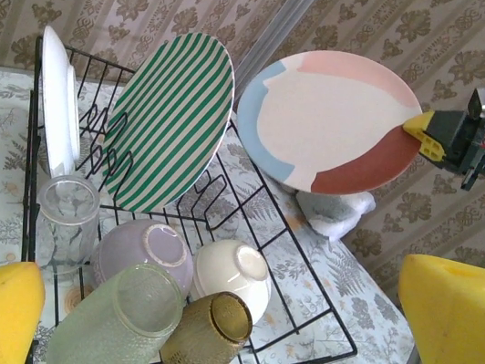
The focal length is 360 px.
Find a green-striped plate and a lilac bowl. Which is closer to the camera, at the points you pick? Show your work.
Green-striped plate: pixel (177, 101), depth ≈ 45.6 cm
Lilac bowl: pixel (139, 241), depth ≈ 35.8 cm
Compare the depths: 35.8 < 45.6
Closer to the camera: lilac bowl
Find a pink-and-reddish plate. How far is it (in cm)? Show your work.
Pixel: (323, 115)
Opposite edges: (238, 122), (403, 122)
Apparent size = 403 − 238 = 165 px
Physical size ≈ 22.5 cm
Distance from the camera = focal length × physical size / apparent size = 360 × 22.5 / 165 = 49.1 cm
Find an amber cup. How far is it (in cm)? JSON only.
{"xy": [213, 329], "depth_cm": 32.0}
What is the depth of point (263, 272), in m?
0.433
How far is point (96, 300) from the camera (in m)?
0.259
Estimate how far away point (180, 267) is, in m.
0.362
